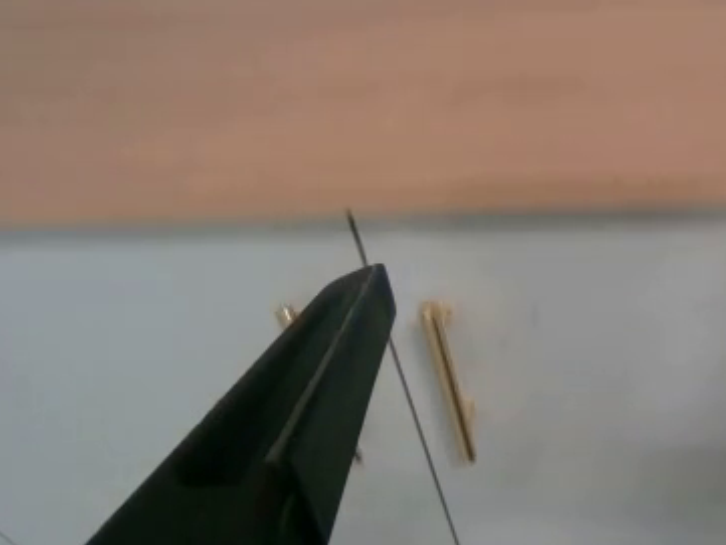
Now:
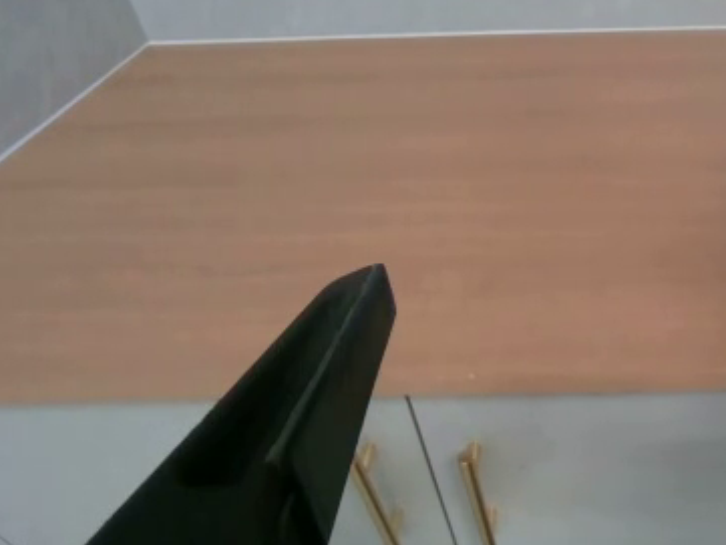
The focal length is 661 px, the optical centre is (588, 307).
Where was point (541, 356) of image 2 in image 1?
[525, 167]
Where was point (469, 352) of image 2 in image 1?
[434, 167]
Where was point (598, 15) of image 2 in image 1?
out of view
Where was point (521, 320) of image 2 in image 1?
[502, 136]
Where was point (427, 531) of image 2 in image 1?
[398, 439]
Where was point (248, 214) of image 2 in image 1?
[185, 59]
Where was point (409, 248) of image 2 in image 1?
[370, 79]
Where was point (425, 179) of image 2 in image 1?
[395, 24]
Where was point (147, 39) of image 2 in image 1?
out of view
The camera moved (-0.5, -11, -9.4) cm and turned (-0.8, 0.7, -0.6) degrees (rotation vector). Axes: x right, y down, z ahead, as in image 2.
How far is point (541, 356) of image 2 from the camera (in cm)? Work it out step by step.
In image 1: (525, 167)
Lens distortion: small
Corrected for the turn = (525, 167) rotated by (0.8, -0.7, 0.6) degrees = (518, 156)
Parallax in y = 156 − 356 = -200 px
Pixels from centre = 156 − 307 = -151 px
Depth = (focal length × move down − pixels from centre × move ahead) ÷ parallax = (661 × (-11) − (-151) × (-9.4)) ÷ (-200) = (-7271 − 1419.4) ÷ (-200) = -8690.4 ÷ (-200) = 43.5 cm
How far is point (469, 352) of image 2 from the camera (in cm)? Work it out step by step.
In image 1: (434, 167)
Lens distortion: small
Corrected for the turn = (434, 167) rotated by (0.8, -0.7, 0.6) degrees = (427, 155)
Parallax in y = 155 − 352 = -197 px
Pixels from centre = 155 − 307 = -152 px
Depth = (focal length × move down − pixels from centre × move ahead) ÷ parallax = (661 × (-11) − (-152) × (-9.4)) ÷ (-197) = (-7271 − 1428.8) ÷ (-197) = -8699.8 ÷ (-197) = 44.2 cm
